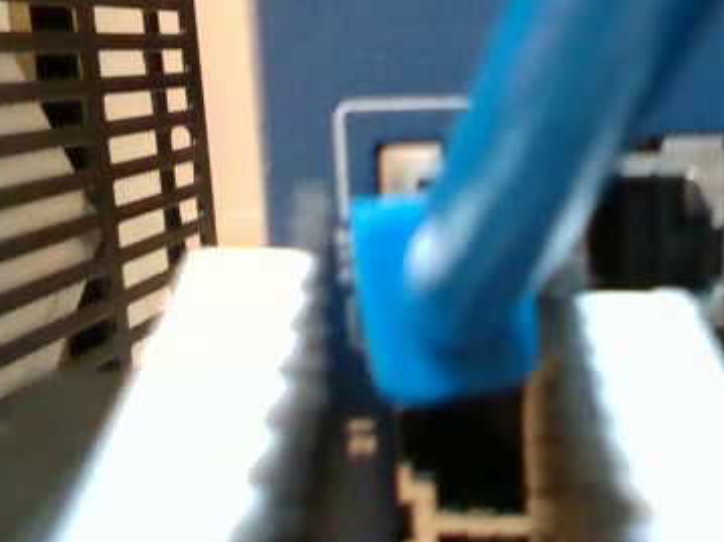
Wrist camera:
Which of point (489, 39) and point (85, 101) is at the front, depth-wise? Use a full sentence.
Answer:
Of point (489, 39) and point (85, 101), the lower depth value goes to point (489, 39).
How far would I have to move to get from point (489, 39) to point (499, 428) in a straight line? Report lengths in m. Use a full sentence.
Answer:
In the real scene, point (489, 39) and point (499, 428) are separated by 0.031 m, point to point.
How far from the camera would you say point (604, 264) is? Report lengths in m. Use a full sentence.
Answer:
From the lens, point (604, 264) is about 0.099 m away.
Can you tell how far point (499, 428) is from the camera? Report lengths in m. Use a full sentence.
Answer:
Along the camera's viewing axis, point (499, 428) is 0.100 m out.
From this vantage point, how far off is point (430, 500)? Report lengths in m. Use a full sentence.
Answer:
In this image, the depth of point (430, 500) is roughly 0.100 m.
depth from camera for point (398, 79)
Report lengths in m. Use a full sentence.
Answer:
Point (398, 79) appears at a camera distance of 0.098 m.
